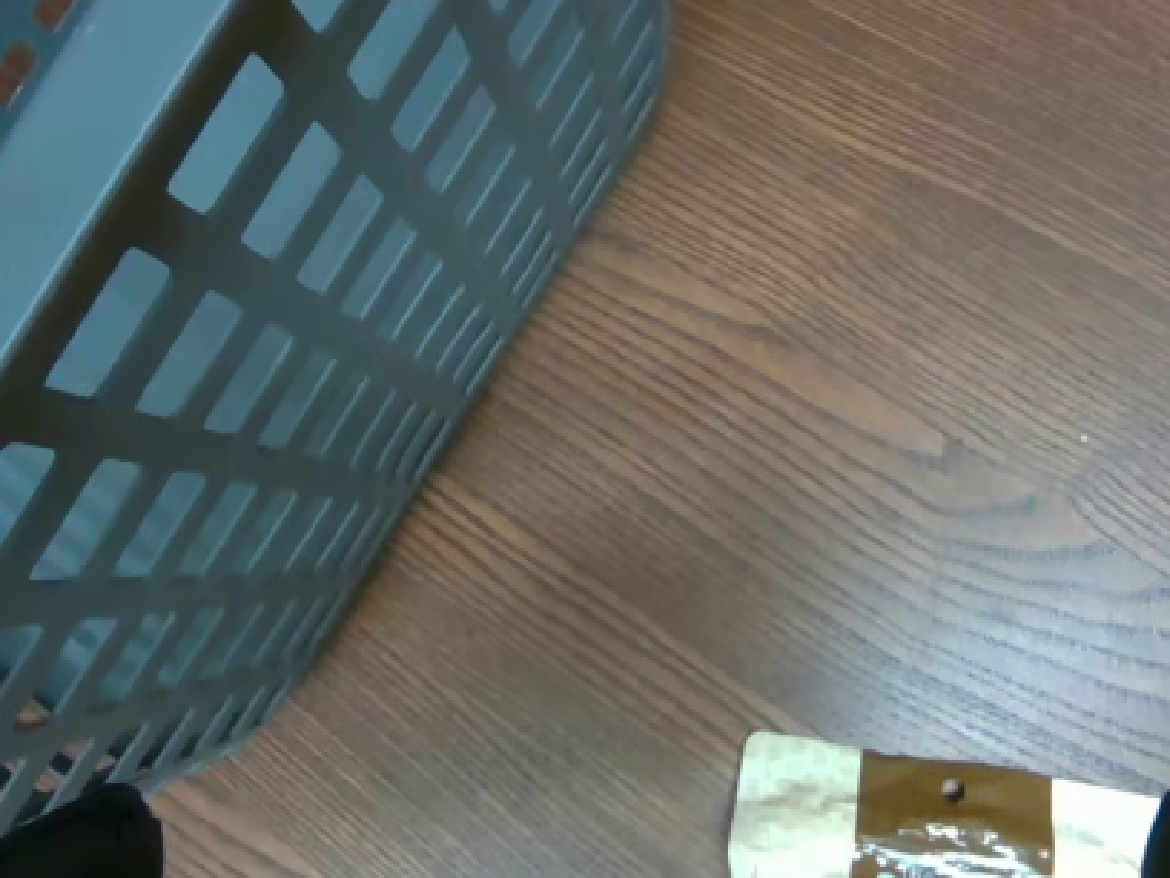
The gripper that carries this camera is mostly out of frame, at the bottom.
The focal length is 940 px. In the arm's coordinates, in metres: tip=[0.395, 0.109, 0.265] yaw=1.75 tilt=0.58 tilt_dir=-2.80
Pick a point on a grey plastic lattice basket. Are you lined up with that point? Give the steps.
Grey plastic lattice basket: at (150, 233)
Going straight down, the gripper lands at: (714, 675)
Offset right in the image: about -0.079 m
Offset up in the image: about 0.081 m
Image right, in the arm's axes = (cos(yaw), sin(yaw)) = (cos(1.75), sin(1.75)) = (-0.178, 0.984)
Image up, in the arm's axes = (-sin(yaw), cos(yaw)) = (-0.984, -0.178)
Move = offset right * image right + offset up * image up = -0.079 * (-0.178, 0.984) + 0.081 * (-0.984, -0.178) = (-0.066, -0.092) m
New position = tip + move = (0.395, 0.109) + (-0.066, -0.092) = (0.329, 0.017) m
Length of the move = sqrt((-0.066)^2 + (-0.092)^2) = 0.113 m
Lined up (within 0.02 m)? 0.113 >= 0.02, so no
